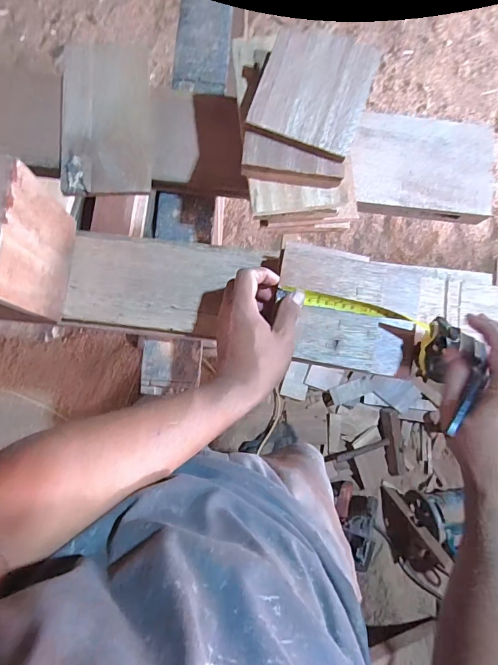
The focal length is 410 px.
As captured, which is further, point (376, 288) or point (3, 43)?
point (3, 43)

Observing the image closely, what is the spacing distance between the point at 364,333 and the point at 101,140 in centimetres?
40.7

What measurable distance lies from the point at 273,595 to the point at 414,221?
130.4cm

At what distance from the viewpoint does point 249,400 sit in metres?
0.395

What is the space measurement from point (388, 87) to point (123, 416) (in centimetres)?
145.0

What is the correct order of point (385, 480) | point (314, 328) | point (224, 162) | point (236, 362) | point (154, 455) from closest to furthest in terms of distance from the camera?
point (154, 455) → point (236, 362) → point (314, 328) → point (224, 162) → point (385, 480)

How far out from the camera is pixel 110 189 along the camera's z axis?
51.1 centimetres

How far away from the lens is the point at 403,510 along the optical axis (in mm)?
1168

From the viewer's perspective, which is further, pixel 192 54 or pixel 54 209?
pixel 192 54

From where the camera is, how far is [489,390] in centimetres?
37.6

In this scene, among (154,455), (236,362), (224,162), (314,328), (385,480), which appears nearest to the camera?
(154,455)

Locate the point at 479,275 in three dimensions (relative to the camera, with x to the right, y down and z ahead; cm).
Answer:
(30.7, -7.5, 54.5)

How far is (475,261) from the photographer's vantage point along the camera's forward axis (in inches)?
51.56

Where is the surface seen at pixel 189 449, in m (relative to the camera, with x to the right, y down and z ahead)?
(-0.053, 0.103, 0.361)

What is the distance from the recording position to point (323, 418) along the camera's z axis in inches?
49.42

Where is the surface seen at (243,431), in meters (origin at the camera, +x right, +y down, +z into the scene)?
(-0.017, 0.304, 1.256)

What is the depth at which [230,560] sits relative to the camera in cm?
25.9

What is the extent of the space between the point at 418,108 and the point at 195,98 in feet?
3.697

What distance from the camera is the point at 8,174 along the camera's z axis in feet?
1.172

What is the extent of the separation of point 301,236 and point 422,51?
724 millimetres

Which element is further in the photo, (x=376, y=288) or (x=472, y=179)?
(x=472, y=179)

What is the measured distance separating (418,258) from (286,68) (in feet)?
3.442

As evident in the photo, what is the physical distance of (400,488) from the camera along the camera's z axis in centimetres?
123.3
